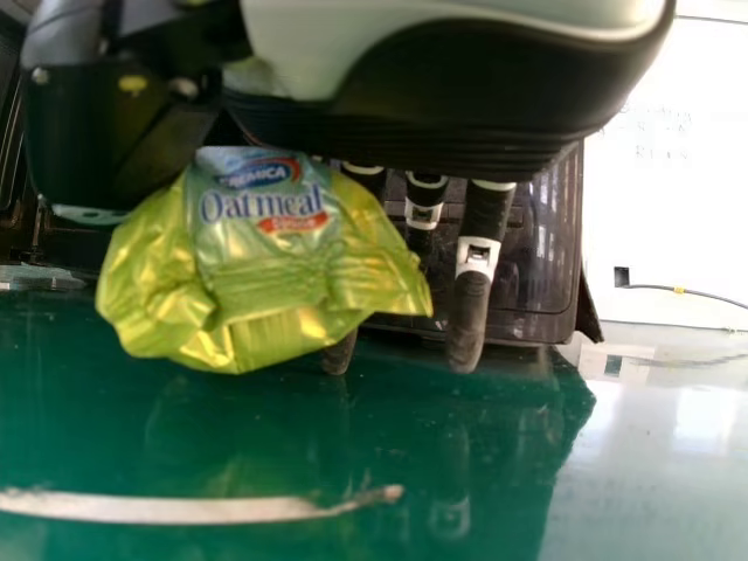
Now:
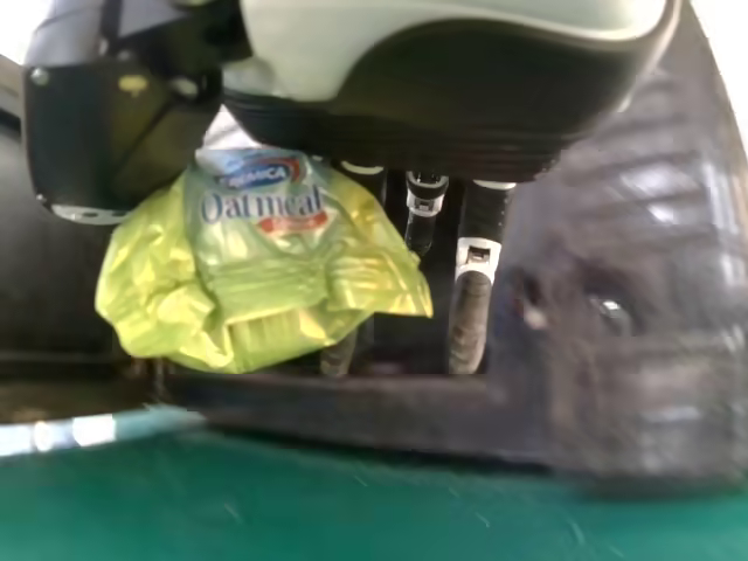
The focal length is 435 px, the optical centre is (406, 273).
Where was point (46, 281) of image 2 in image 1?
out of view
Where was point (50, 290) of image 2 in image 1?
out of view
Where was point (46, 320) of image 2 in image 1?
out of view
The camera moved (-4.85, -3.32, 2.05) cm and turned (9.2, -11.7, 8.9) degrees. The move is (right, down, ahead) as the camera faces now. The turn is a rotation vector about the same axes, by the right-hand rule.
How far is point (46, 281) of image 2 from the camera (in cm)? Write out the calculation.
Same point in image 1: out of view, so can't triangulate
Depth ≈ 30.0 cm
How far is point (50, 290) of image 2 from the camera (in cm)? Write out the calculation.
Same point in image 1: out of view, so can't triangulate
Depth ≈ 30.4 cm
